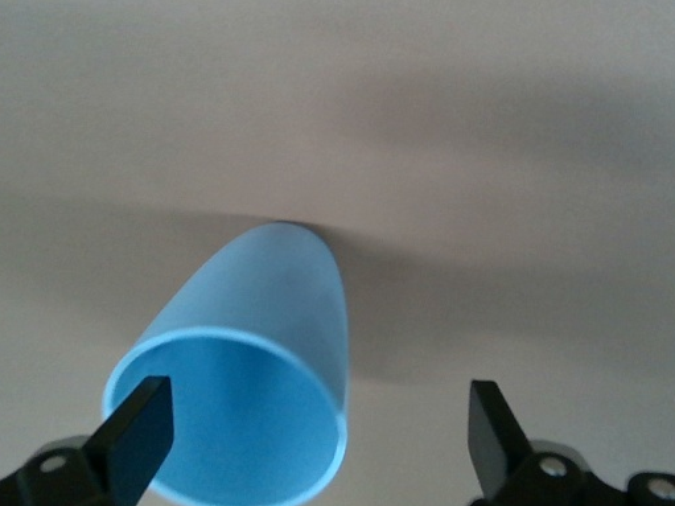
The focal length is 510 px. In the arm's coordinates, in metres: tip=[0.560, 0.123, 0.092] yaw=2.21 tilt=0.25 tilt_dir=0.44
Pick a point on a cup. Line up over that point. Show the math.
Cup: at (251, 337)
Going straight down, the gripper lands at: (334, 327)
Gap right in the image ≈ -0.020 m
Gap up in the image ≈ 0.026 m
Image right, in the arm's axes = (cos(yaw), sin(yaw)) = (cos(2.21), sin(2.21)) = (-0.597, 0.803)
Image up, in the arm's axes = (-sin(yaw), cos(yaw)) = (-0.803, -0.597)
Move = gap right × image right + gap up × image up = -0.020 × (-0.597, 0.803) + 0.026 × (-0.803, -0.597) = (-0.009, -0.032) m
Target = tip + move = (0.560, 0.123) + (-0.009, -0.032) = (0.551, 0.091) m
Distance to move = √((-0.009)² + (-0.032)²) = 0.033 m
Lined up before moving (within 0.02 m)? 0.033 ≥ 0.02, so no
